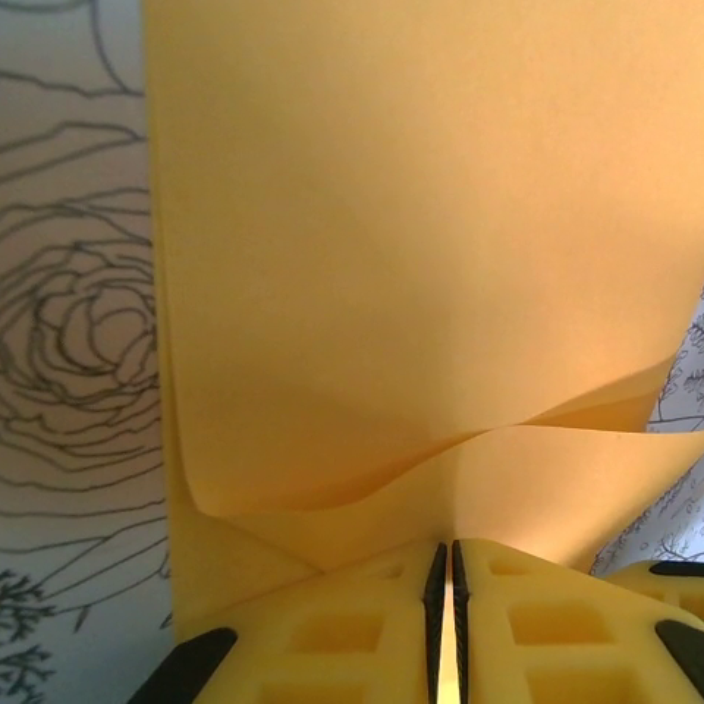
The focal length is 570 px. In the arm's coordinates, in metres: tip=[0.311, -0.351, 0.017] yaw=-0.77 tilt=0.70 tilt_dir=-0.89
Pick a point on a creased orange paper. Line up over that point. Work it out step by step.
Creased orange paper: at (445, 213)
Spot straight below the gripper: (445, 561)
Offset right in the image ~ 0.002 m
Offset up in the image ~ 0.057 m
Image right, in the arm's axes = (cos(yaw), sin(yaw)) = (cos(-0.77), sin(-0.77)) = (0.718, -0.696)
Image up, in the arm's axes = (-sin(yaw), cos(yaw)) = (0.696, 0.718)
Move = offset right * image right + offset up * image up = 0.002 * (0.718, -0.696) + 0.057 * (0.696, 0.718) = (0.041, 0.040) m
Goal = tip + move = (0.311, -0.351) + (0.041, 0.040) = (0.352, -0.311) m
Distance to move = sqrt(0.041**2 + 0.040**2) = 0.057 m
Lined up before moving (within 0.02 m)? 0.057 >= 0.02, so no
